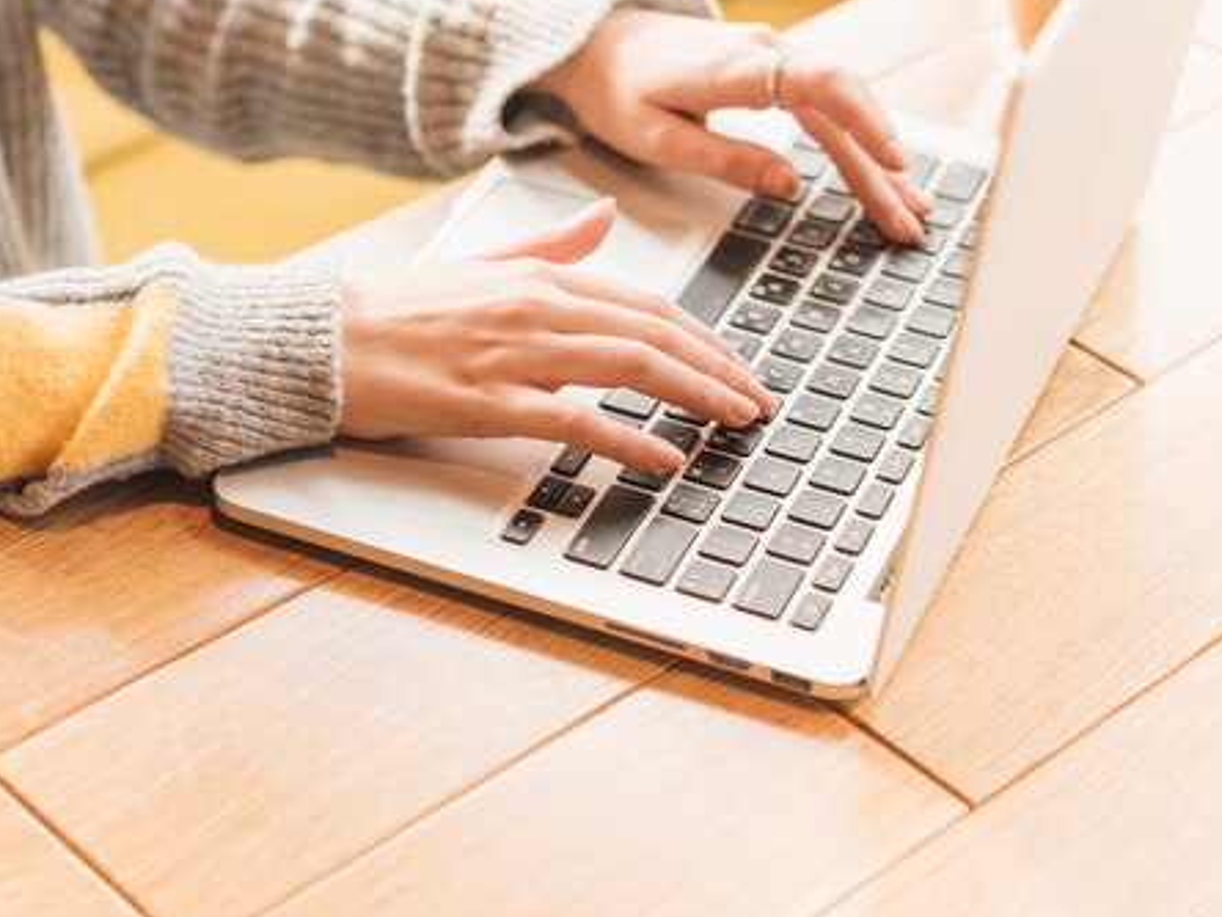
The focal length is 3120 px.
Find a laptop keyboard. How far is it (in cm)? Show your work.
Pixel: (821, 428)
Opposite edges: (656, 582), (959, 163)
Size in the image = √((959 − 656)² + (582 − 163)²) = 517 px
Actual size ≈ 17.4 cm
Distance = focal length × actual size / size in the image = 3120 × 17.4 / 517 = 105.0 cm
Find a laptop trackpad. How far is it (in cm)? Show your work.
Pixel: (554, 205)
Opposite edges: (458, 210), (689, 257)
Size in the image = √((689 − 458)² + (257 − 210)²) = 236 px
Actual size ≈ 8.7 cm
Distance = focal length × actual size / size in the image = 3120 × 8.7 / 236 = 115.0 cm
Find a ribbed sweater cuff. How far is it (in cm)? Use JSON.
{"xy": [521, 56], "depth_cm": 120.4}
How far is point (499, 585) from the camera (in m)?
1.000
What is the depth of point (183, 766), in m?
0.961
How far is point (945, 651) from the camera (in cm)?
99.7
